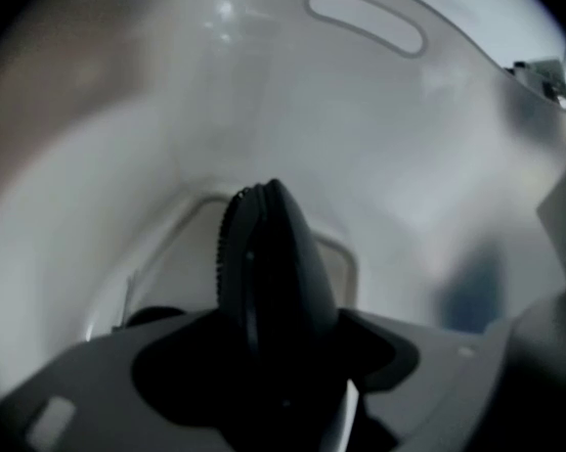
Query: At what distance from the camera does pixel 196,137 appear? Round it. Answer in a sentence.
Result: In this image, the depth of pixel 196,137 is roughly 13 cm.
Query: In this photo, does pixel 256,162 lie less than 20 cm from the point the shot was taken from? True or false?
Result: true
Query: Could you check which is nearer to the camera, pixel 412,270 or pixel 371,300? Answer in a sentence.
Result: The nearer to the camera, of pixel 412,270 and pixel 371,300, is pixel 371,300.
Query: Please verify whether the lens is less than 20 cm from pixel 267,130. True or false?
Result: true
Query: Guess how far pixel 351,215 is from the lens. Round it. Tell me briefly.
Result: By my estimate, pixel 351,215 is 16 cm from the camera.
